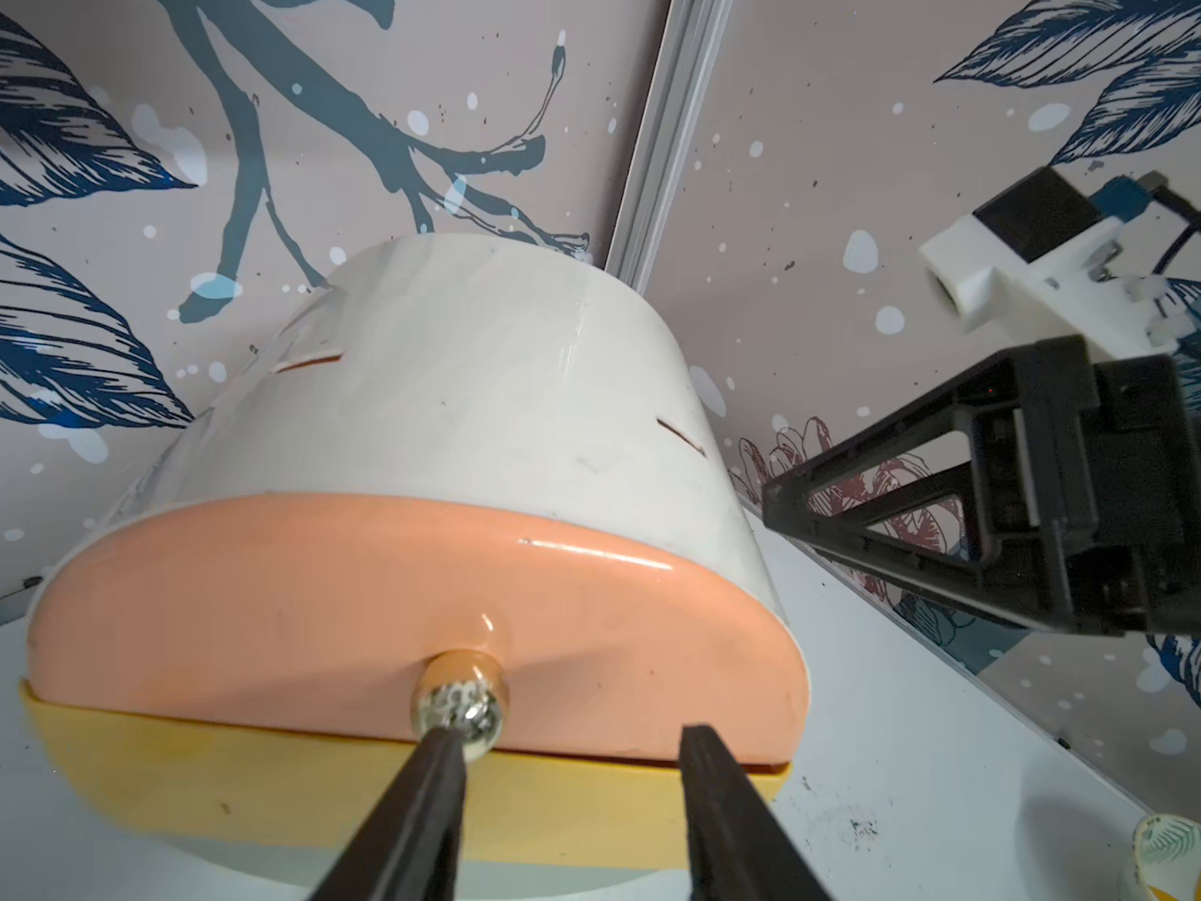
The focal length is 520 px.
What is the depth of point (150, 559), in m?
0.09
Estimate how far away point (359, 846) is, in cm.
6.7
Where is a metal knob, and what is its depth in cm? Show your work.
Pixel: (459, 699)
Endpoints: (419, 680), (504, 721)
Size in pixels = √((504 − 419)² + (721 − 680)²) = 94 px
Actual size ≈ 1.7 cm
Distance = focal length × actual size / size in pixels = 520 × 1.7 / 94 = 9.4 cm
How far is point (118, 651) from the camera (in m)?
0.10
